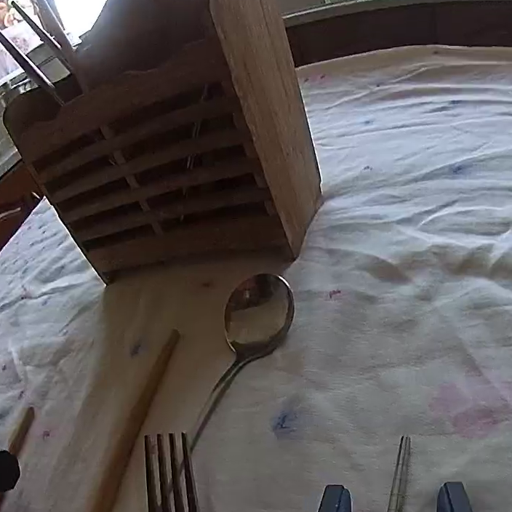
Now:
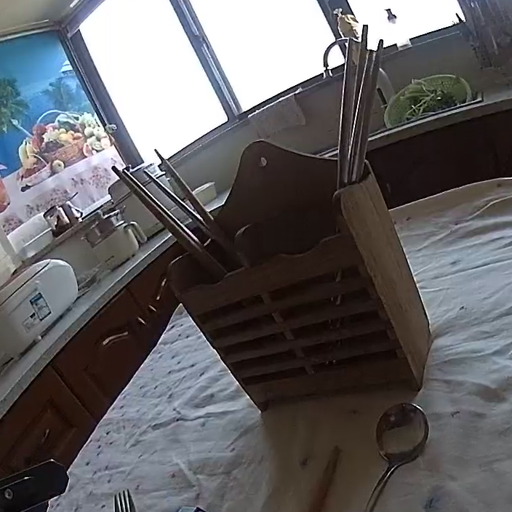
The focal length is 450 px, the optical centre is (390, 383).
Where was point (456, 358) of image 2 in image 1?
[349, 224]
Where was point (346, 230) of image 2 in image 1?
[212, 32]
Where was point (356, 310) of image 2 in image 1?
[217, 145]
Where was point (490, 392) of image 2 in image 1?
[388, 269]
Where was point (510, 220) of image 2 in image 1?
[443, 87]
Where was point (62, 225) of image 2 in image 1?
out of view
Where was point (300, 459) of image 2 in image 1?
[132, 346]
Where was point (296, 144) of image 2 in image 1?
hidden
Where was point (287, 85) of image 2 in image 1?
out of view
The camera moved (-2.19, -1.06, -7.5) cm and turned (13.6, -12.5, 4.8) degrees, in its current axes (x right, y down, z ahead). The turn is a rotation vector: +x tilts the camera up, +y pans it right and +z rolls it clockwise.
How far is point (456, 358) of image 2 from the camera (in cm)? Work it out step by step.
In image 1: (349, 224)
Lens distortion: too large to triangulate
Estimated depth ≈ 30.9 cm
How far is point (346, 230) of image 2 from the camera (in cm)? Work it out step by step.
In image 1: (212, 32)
Lens distortion: too large to triangulate
Estimated depth ≈ 23.4 cm
